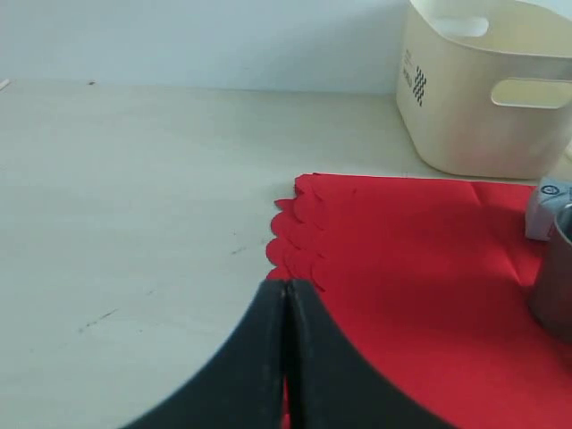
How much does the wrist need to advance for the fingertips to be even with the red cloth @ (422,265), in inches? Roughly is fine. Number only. 9
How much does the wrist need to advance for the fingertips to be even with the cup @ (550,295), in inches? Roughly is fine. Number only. 7
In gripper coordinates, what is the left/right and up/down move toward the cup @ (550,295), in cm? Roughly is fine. 18 to the right, 10 down
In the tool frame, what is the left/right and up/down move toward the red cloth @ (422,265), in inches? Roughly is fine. 4 to the right, 4 down
